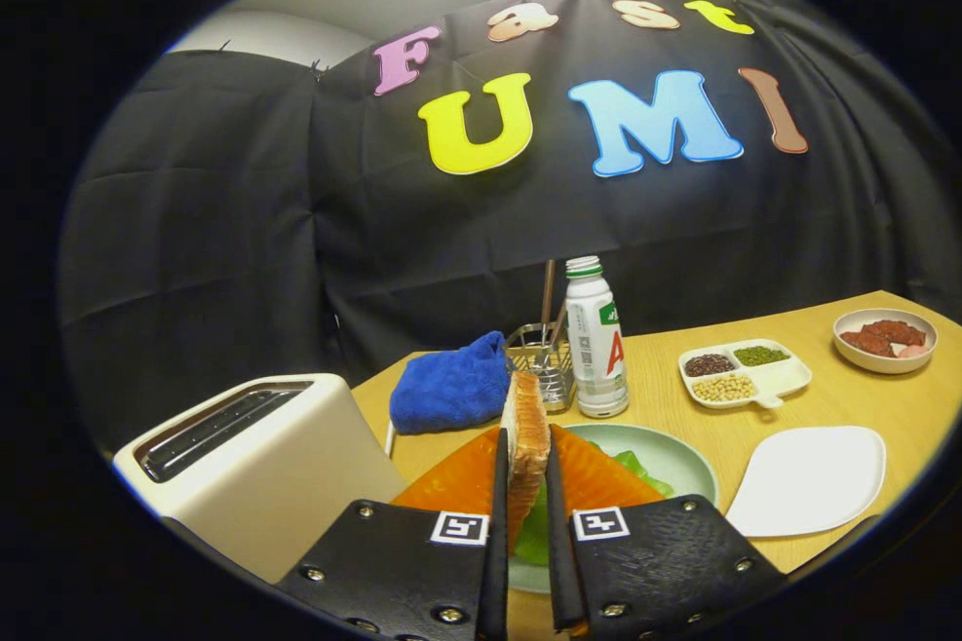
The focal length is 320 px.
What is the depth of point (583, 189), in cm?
63.7
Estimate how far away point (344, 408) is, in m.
0.157
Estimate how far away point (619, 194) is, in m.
0.616
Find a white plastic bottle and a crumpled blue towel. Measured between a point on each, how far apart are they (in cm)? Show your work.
White plastic bottle: pixel (596, 338), depth ≈ 32.5 cm
Crumpled blue towel: pixel (454, 385), depth ≈ 38.7 cm
Offset across the image ≈ 18.2 cm
Depth offset = 38.7 − 32.5 = 6.2 cm
Distance = √(offset across the image² + depth offset²) = √(18.2² + 6.2²) = 19.2 cm
